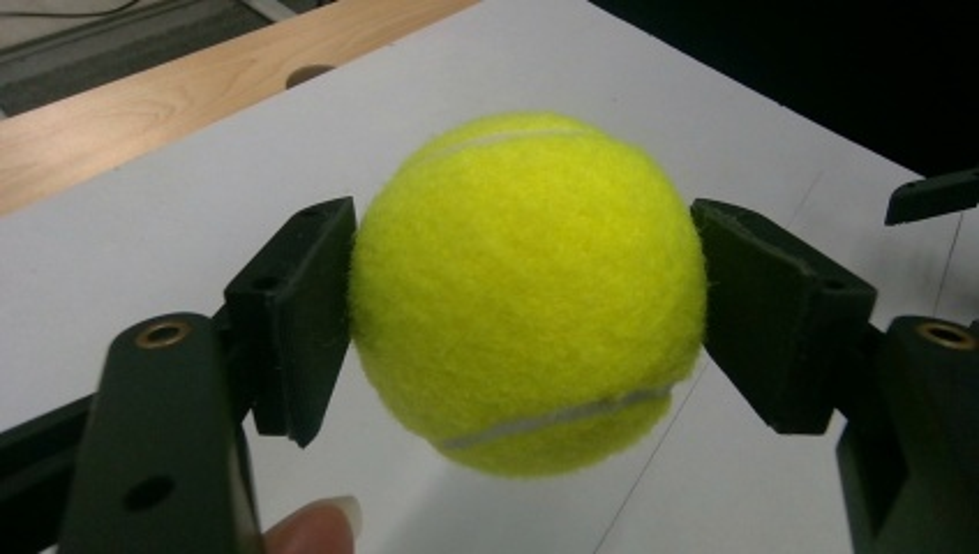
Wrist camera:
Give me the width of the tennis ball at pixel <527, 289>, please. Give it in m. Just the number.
0.067
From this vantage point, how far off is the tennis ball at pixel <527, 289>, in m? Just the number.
0.080
